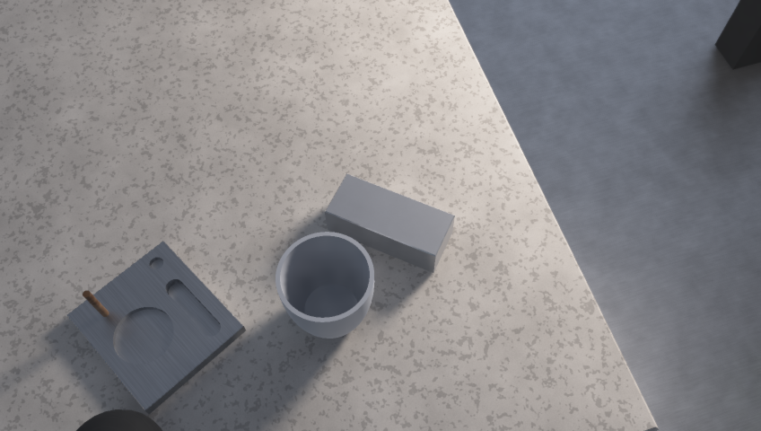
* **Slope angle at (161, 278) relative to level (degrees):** 0 degrees
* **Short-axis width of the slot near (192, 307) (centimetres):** 1.4 cm
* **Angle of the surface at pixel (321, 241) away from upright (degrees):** 2 degrees
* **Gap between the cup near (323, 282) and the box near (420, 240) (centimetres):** 3.0 cm
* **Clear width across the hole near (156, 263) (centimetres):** 1.1 cm
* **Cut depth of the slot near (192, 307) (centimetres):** 0.8 cm
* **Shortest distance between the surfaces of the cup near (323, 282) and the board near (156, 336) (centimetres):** 3.9 cm
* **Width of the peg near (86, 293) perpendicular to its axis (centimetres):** 0.5 cm
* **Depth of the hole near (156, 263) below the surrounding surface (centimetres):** 0.4 cm
